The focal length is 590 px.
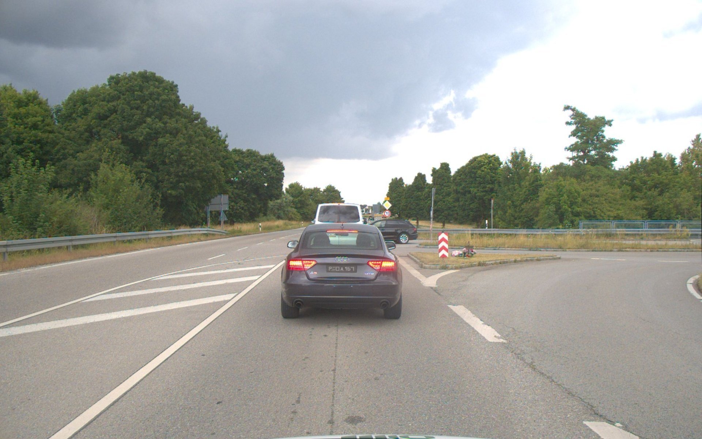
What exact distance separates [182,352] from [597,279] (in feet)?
38.9

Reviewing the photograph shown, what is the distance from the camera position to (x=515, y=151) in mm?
64280

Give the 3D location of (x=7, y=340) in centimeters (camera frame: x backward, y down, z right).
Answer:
(-716, 144, -423)

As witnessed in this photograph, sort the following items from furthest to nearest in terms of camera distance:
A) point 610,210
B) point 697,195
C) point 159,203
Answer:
point 697,195
point 610,210
point 159,203

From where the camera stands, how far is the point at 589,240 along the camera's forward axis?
32.7 metres

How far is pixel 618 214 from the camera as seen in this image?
144 ft

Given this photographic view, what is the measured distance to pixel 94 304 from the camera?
1012 cm

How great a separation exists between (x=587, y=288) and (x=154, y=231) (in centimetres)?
2769

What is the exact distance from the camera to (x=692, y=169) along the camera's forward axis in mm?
57599

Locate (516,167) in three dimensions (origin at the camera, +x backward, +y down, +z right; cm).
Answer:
(-6373, -497, 1723)

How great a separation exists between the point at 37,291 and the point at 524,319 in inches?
370

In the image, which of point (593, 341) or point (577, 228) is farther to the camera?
point (577, 228)

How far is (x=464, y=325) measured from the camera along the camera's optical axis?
8.47 meters

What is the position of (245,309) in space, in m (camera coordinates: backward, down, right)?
(-9.83, 1.48, -1.85)

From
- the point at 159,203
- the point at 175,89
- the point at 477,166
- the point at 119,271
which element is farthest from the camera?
the point at 477,166

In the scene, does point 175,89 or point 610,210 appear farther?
point 175,89

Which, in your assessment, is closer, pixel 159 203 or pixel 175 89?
pixel 159 203

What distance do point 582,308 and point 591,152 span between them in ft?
138

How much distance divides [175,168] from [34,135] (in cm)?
1205

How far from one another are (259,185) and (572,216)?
43.7 m

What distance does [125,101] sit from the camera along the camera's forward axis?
1736 inches

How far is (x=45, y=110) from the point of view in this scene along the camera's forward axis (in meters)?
47.6

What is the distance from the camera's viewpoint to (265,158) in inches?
3101
